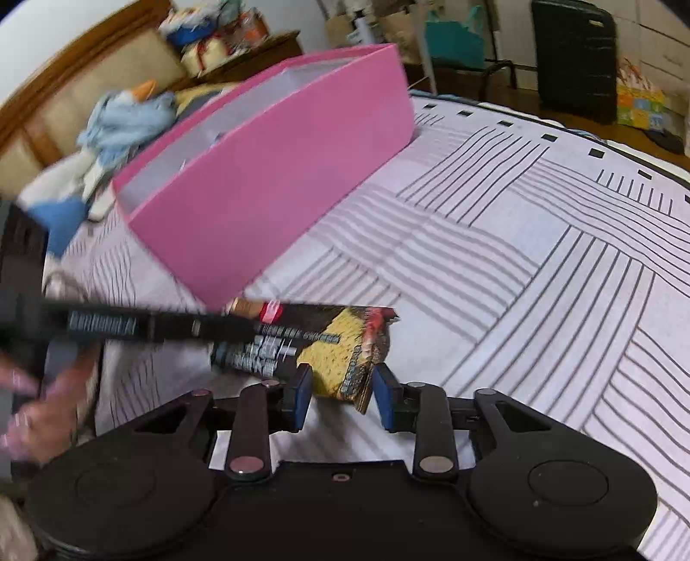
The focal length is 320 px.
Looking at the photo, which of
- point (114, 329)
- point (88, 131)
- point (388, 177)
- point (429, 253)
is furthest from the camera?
point (88, 131)

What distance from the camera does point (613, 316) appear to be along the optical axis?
136 mm

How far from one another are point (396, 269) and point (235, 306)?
0.115m

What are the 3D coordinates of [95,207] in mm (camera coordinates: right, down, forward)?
(-589, -224, 584)

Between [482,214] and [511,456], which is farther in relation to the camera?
[482,214]

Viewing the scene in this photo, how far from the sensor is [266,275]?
24.9 cm

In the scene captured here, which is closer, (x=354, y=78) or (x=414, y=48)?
(x=354, y=78)

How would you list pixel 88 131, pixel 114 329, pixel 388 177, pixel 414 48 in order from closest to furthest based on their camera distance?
1. pixel 114 329
2. pixel 388 177
3. pixel 88 131
4. pixel 414 48

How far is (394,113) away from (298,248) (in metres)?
0.159

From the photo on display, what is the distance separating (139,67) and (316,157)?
126.7 centimetres

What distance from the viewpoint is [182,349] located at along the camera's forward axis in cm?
23.1

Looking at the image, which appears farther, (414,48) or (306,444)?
(414,48)

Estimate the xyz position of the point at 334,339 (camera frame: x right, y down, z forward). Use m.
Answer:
(-0.004, 0.020, 0.168)

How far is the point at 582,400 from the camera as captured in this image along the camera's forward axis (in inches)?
4.77

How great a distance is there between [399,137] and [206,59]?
119.5 cm

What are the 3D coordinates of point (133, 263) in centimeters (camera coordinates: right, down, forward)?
(-26.3, -4.8, 34.7)

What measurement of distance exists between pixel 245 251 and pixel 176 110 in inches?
39.79

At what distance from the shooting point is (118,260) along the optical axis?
0.371m

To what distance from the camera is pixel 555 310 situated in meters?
0.154

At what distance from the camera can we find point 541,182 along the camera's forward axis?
0.212 m

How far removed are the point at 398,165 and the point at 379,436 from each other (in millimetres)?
238

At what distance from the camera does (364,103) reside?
236 mm

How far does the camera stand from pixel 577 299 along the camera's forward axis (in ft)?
0.497
